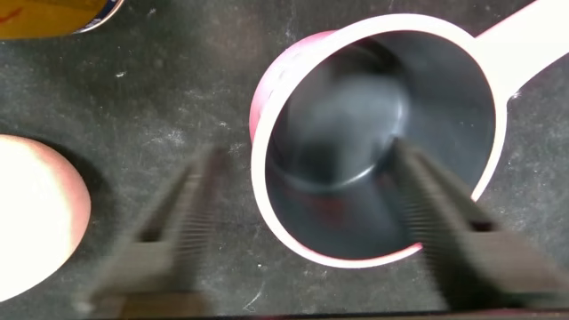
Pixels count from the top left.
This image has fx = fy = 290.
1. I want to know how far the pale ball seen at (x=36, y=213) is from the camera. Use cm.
The camera is 10.4 cm from the pale ball seen at (x=36, y=213).
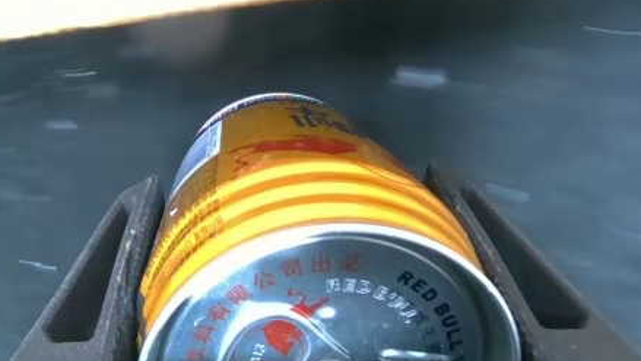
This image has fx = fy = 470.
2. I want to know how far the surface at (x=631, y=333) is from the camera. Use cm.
The camera is 22.6 cm from the surface at (x=631, y=333).
